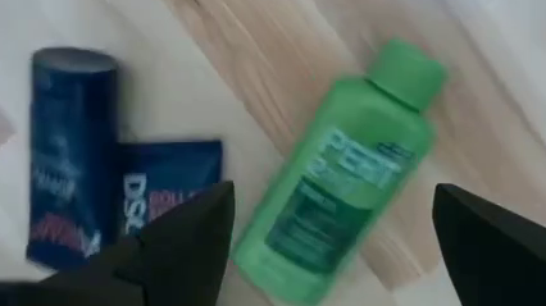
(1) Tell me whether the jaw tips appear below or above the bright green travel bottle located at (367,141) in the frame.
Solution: below
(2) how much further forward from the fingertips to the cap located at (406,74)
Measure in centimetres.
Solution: 3.1 centimetres
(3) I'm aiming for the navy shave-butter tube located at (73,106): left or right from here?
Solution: left
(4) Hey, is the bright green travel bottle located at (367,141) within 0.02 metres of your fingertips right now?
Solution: no
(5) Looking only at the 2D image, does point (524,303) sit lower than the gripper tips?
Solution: yes
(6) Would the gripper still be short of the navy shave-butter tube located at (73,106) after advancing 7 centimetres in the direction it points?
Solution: no
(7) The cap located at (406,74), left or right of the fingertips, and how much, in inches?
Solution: 0.9 inches right
